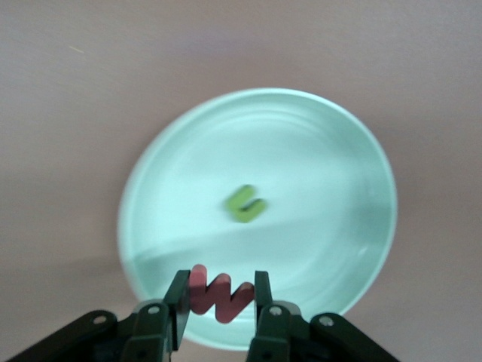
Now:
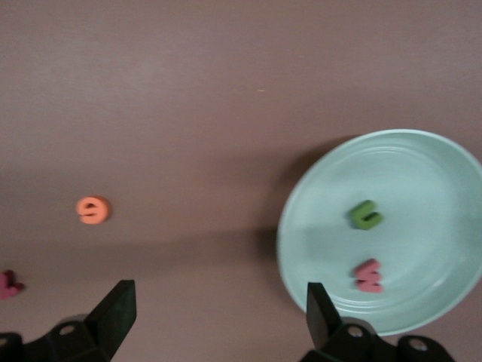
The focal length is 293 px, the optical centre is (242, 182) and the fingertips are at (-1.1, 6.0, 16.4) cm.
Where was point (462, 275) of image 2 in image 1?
[364, 266]
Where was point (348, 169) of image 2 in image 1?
[214, 146]
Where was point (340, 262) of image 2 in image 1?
[221, 266]
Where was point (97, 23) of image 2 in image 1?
out of view
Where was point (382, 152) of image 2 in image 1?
[259, 122]
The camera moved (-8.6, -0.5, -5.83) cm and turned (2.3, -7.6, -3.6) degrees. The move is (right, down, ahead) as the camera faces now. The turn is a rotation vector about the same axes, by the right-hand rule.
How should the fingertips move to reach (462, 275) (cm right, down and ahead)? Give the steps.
In image 1: (364, 266)
Lens distortion: small
Without the rotation = (364, 266) rotated by (-2.3, 7.6, 3.6) degrees = (408, 294)
Parallax in x = 408 − 462 = -54 px
Pixels from centre = 408 − 242 = 166 px
Depth = (focal length × move right − pixels from centre × move ahead) / parallax = (293 × (-8.6) − 166 × (-5.83)) / (-54) = (-2519.8 − (-967.78)) / (-54) = -1552.02 / (-54) = 28.7 cm
Right of the camera ≈ 21.8 cm
Down from the camera ≈ 9.3 cm
From the fingertips = (right, down, depth) − fingertips = (21.8, 9.3, 28.7) − (-1.1, 6.0, 16.4) = (22.9, 3.3, 12.3) cm
Would closing now pinch that exact spot? no
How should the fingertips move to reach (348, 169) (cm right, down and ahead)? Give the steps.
In image 1: (214, 146)
Lens distortion: small
Without the rotation = (214, 146) rotated by (-2.3, 7.6, 3.6) degrees = (255, 158)
Parallax in x = 255 − 348 = -93 px
Pixels from centre = 255 − 242 = 13 px
Depth = (focal length × move right − pixels from centre × move ahead) / parallax = (293 × (-8.6) − 13 × (-5.83)) / (-93) = (-2519.8 − (-75.79)) / (-93) = -2444.01 / (-93) = 26.3 cm
Right of the camera = (x − centre x) × depth / focal length = (348 − 242) × 26.3 / 293 = 9.5 cm
Down from the camera = (y − centre y) × depth / focal length = (169 − 182) × 26.3 / 293 = -1.2 cm
From the fingertips = (right, down, depth) − fingertips = (9.5, -1.2, 26.3) − (-1.1, 6.0, 16.4) = (10.6, -7.2, 9.9) cm
Would closing now pinch that exact spot? no
